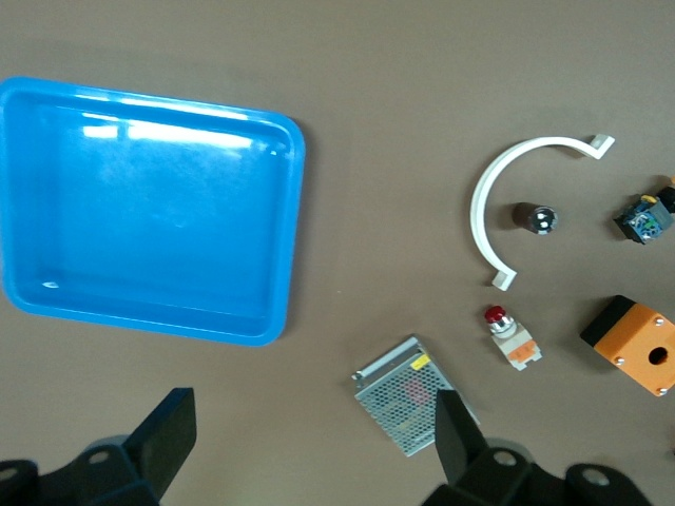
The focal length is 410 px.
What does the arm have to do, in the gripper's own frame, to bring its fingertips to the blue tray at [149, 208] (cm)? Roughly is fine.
left by 21, up by 9 and forward by 32
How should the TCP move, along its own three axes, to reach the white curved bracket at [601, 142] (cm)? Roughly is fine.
right by 29, up by 16 and forward by 28
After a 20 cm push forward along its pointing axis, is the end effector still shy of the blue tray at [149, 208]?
yes
